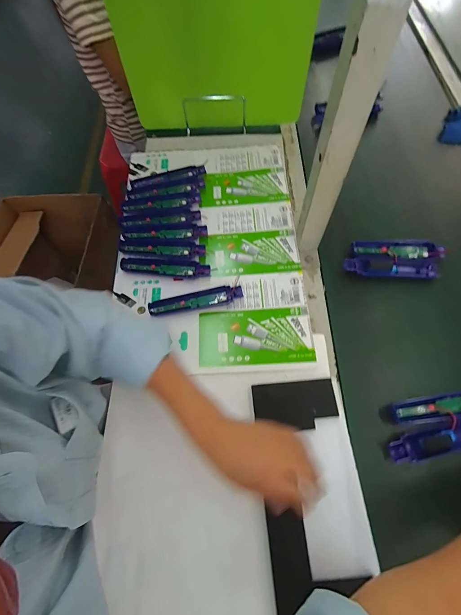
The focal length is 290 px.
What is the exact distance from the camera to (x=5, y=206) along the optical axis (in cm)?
101.4

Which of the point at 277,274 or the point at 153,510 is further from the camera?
the point at 277,274

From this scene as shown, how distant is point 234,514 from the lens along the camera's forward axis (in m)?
0.438

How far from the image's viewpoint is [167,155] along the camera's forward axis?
690 millimetres

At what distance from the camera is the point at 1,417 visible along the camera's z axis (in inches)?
9.65

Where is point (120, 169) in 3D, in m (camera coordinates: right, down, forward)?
(-0.436, -0.545, 1.129)

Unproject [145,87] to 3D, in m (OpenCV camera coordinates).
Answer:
(-0.249, -0.645, 0.845)

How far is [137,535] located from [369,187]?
955mm

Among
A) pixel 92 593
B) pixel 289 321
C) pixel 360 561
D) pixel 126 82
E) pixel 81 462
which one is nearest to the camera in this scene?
pixel 92 593

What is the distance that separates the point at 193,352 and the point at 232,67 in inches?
33.29

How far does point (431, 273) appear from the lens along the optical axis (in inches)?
21.73

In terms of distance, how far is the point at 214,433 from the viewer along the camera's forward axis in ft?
1.117

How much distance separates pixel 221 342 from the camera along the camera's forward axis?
507mm

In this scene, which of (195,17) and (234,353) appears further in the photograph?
(195,17)

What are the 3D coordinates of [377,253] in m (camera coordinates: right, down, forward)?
(0.290, -0.106, 0.577)

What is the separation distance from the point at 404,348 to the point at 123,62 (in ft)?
3.581

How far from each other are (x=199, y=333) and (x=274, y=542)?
1.083 feet

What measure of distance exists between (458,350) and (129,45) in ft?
3.676

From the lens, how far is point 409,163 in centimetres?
77.8

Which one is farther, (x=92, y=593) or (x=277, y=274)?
(x=277, y=274)

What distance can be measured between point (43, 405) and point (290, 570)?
1.262 ft

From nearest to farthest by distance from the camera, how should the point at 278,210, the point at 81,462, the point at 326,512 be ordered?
1. the point at 81,462
2. the point at 326,512
3. the point at 278,210

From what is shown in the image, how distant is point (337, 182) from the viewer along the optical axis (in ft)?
1.426
